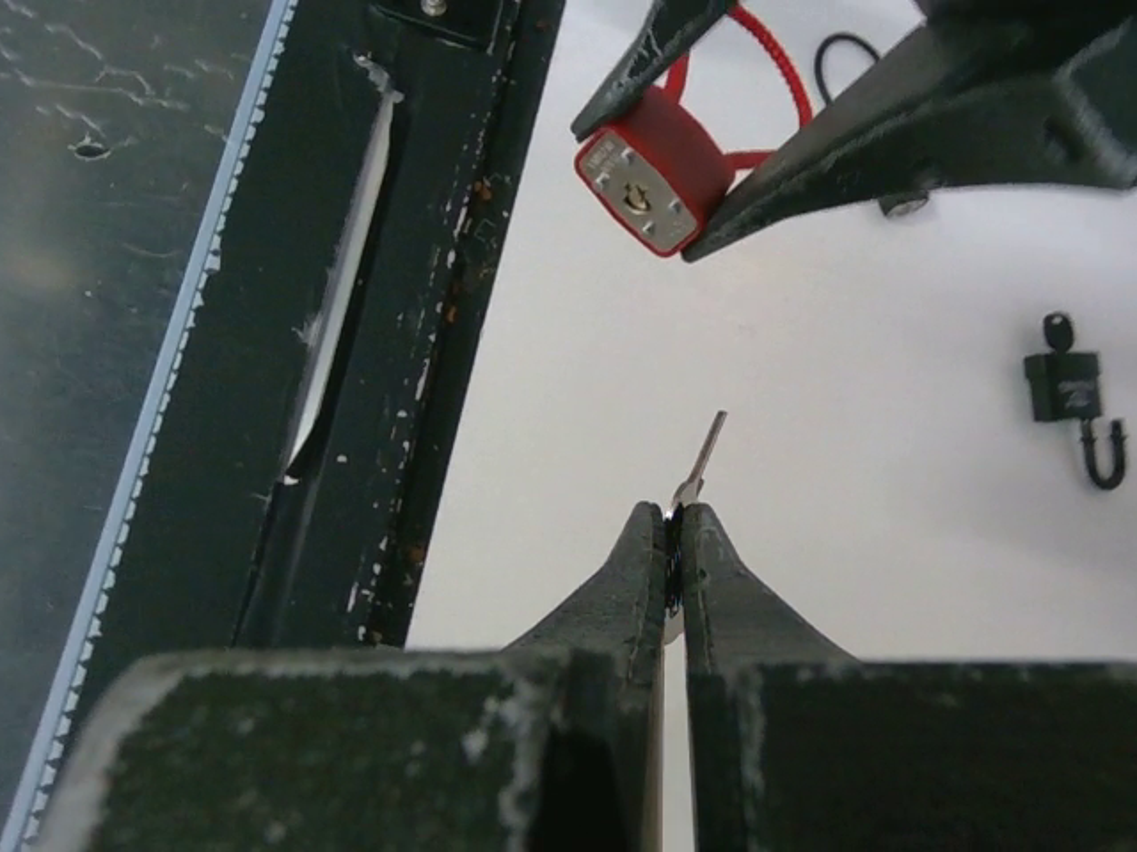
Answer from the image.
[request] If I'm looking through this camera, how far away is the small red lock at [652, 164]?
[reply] 17.8 centimeters
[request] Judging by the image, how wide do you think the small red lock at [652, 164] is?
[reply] 3.1 centimeters
